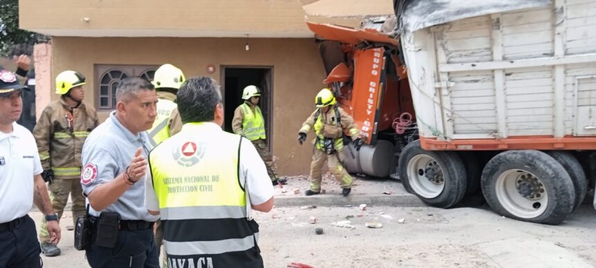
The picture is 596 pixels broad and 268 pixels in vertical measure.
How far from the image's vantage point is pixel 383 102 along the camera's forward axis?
361 inches

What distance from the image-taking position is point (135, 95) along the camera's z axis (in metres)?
2.72

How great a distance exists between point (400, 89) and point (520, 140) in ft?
10.7

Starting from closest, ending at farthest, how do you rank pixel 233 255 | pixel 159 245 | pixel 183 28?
1. pixel 233 255
2. pixel 159 245
3. pixel 183 28

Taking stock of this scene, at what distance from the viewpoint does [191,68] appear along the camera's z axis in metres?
9.41

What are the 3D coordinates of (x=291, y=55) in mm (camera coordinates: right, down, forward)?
(-126, -1507, 9555)

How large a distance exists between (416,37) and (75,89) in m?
4.12

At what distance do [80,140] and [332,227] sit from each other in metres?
3.24

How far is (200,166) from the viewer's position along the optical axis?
2.19 metres

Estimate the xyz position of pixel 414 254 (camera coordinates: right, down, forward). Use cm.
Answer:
(124, 128, 530)

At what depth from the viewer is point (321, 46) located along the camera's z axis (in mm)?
9305

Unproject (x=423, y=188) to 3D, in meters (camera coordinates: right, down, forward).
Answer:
(1.89, 0.83, 7.55)

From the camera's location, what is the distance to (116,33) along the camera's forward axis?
9.00 metres

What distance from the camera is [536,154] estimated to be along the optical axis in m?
6.12

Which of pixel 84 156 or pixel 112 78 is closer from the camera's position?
pixel 84 156

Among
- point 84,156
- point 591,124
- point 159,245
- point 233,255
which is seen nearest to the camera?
point 233,255

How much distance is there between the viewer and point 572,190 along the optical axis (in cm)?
590

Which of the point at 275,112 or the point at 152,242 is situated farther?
the point at 275,112

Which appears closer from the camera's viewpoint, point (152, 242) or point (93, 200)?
point (93, 200)

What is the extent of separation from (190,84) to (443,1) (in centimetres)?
458

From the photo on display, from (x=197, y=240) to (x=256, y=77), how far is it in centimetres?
993

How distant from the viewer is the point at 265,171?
2307 mm

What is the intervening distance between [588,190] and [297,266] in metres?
5.21
